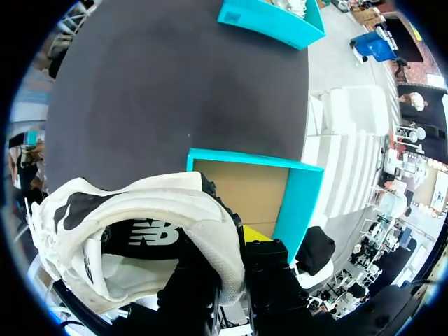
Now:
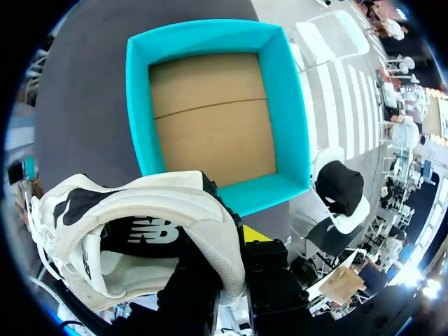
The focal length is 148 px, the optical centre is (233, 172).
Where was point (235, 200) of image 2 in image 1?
hidden
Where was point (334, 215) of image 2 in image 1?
[300, 271]
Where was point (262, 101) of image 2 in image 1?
[277, 208]
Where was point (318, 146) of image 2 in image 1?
hidden
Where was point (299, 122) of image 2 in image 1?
[295, 244]
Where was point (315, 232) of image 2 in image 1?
hidden
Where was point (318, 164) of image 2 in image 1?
hidden
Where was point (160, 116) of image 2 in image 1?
hidden
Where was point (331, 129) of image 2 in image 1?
[324, 190]
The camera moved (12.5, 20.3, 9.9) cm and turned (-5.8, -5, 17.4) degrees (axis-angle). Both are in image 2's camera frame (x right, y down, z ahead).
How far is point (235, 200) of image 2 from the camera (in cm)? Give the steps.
Match in image 1: hidden, so can't triangulate
Estimated depth ≈ 30.9 cm
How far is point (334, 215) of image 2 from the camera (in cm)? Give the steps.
Match in image 1: (300, 271)
Lens distortion: too large to triangulate
Estimated depth ≈ 81.2 cm
